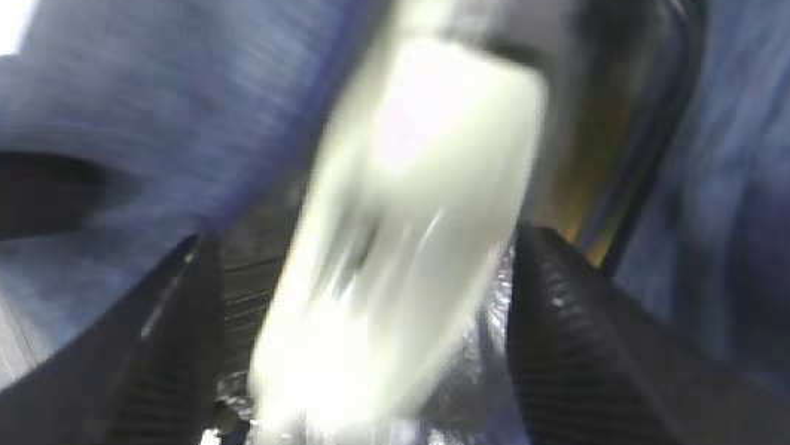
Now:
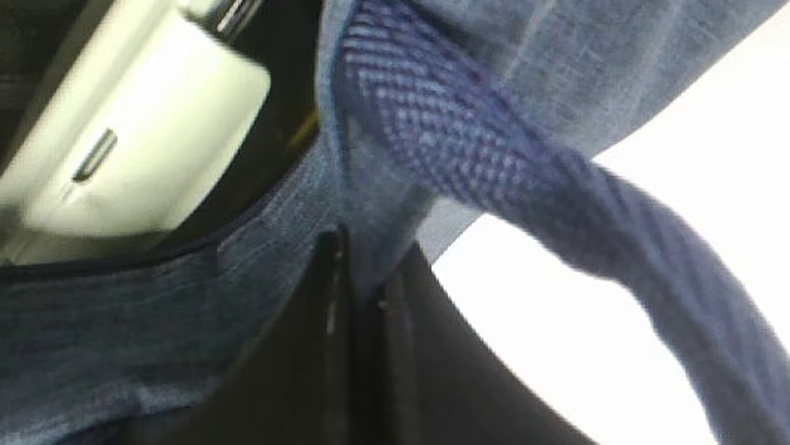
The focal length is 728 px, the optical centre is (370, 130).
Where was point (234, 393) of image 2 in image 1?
on the gripper
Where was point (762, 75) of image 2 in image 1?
out of view
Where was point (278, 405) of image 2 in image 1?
on the gripper
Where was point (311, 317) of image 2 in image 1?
on the gripper
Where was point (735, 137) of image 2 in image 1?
out of view
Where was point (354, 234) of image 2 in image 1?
moved
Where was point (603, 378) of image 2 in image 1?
out of view
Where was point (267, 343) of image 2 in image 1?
on the gripper
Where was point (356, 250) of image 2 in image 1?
on the gripper
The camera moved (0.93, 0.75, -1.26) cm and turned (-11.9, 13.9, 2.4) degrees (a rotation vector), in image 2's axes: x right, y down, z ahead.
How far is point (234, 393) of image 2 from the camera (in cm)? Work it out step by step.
Same point in image 1: it moves with the camera, so can't triangulate
Estimated depth ≈ 7.5 cm
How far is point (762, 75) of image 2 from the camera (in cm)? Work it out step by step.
Same point in image 1: out of view, so can't triangulate
Estimated depth ≈ 25.2 cm
